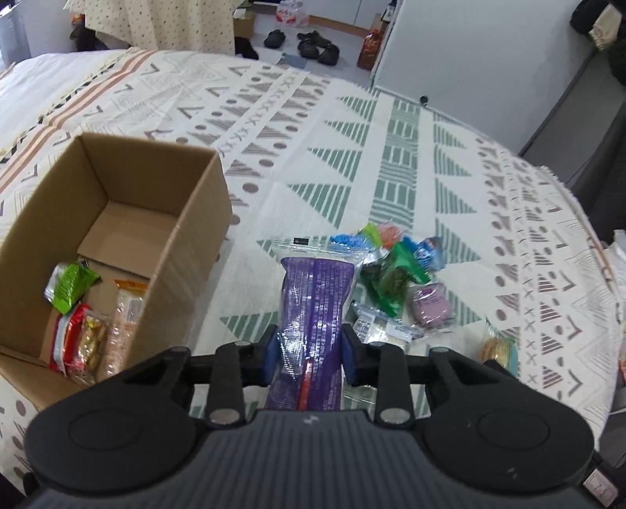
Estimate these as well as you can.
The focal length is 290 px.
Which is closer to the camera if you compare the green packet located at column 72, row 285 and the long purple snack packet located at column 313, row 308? long purple snack packet
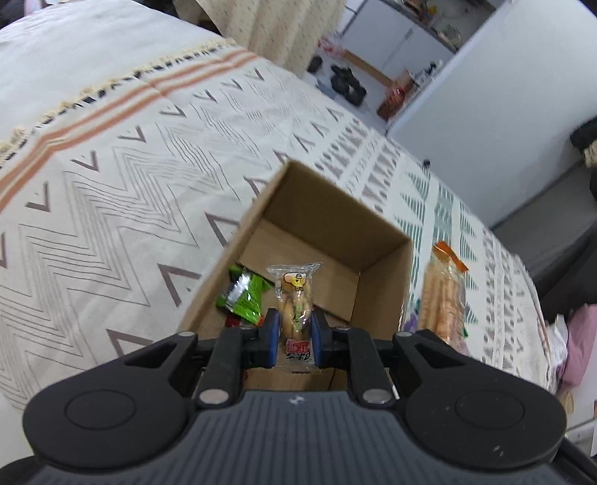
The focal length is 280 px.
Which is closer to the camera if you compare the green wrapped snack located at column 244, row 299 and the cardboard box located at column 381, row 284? green wrapped snack
